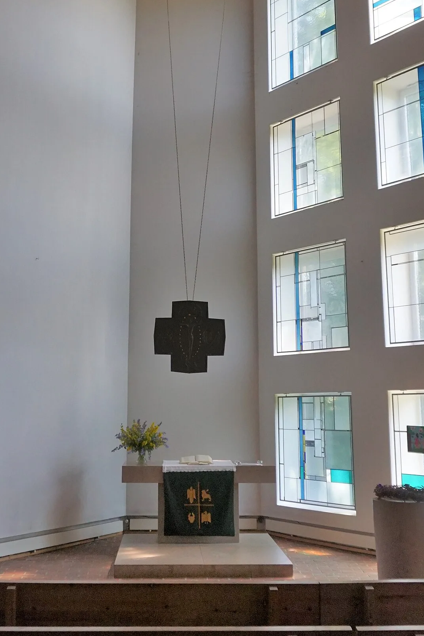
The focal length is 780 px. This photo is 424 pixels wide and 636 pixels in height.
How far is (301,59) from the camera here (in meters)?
8.73

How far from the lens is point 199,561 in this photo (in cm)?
618

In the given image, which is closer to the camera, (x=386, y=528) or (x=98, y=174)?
(x=386, y=528)

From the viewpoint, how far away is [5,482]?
23.8 feet

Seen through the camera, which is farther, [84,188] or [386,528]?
[84,188]

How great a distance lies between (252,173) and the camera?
9.05 metres

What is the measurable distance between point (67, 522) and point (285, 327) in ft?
9.91

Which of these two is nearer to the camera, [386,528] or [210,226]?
[386,528]

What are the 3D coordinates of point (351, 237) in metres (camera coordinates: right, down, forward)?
(1.41, -0.83, 7.93)

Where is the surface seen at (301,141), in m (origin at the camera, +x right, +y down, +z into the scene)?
(1.01, -2.00, 8.71)

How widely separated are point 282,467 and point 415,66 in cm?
433

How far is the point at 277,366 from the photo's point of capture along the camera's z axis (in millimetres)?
8570

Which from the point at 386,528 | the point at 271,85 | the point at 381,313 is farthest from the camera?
the point at 271,85

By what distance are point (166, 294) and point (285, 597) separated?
19.1 ft

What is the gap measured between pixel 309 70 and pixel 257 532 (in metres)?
4.93

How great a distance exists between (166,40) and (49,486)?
5174mm

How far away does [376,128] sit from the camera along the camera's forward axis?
7.76 metres

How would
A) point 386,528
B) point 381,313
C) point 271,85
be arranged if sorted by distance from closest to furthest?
1. point 386,528
2. point 381,313
3. point 271,85

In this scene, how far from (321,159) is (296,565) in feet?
13.4

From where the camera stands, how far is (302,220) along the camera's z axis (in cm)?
846

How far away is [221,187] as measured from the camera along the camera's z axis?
29.4 feet

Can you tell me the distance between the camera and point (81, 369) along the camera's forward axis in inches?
317

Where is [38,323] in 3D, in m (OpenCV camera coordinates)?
(-1.68, 0.04, 7.62)
